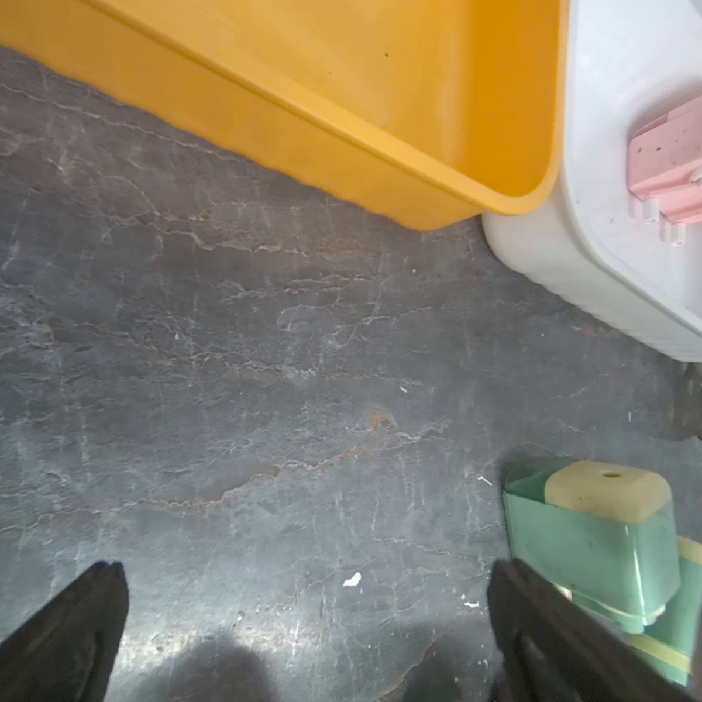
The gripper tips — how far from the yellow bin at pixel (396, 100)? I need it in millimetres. Estimated at 261 millimetres.
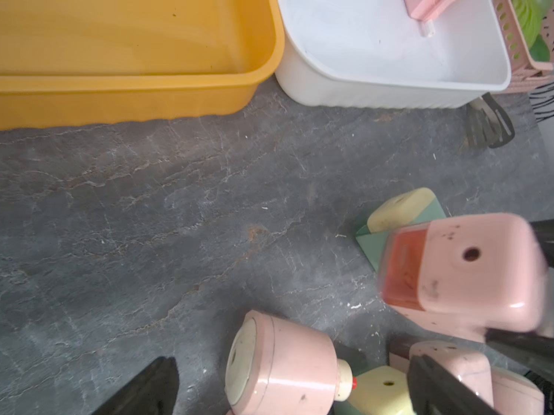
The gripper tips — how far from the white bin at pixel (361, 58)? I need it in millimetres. Estimated at 370 millimetres.
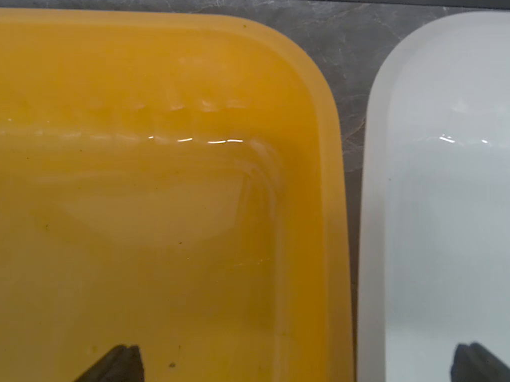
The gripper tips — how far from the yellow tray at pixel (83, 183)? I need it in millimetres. Estimated at 152 millimetres.
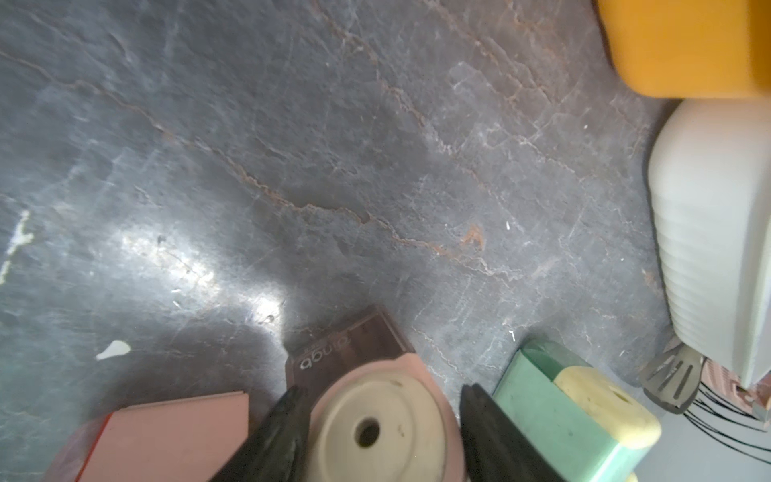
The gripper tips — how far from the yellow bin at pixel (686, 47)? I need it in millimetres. Estimated at 178 millimetres.
